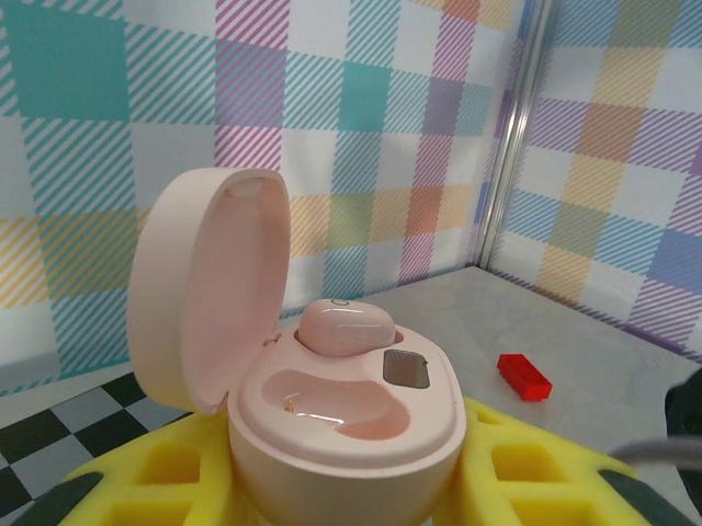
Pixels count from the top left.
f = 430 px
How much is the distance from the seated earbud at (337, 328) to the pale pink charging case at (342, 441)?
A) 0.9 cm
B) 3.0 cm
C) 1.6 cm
B
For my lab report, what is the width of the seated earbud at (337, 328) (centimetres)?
1.2 cm
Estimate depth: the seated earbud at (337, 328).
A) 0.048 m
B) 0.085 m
B
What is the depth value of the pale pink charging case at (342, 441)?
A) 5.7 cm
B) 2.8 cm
A
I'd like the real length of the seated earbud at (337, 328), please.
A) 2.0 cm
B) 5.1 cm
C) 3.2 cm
A
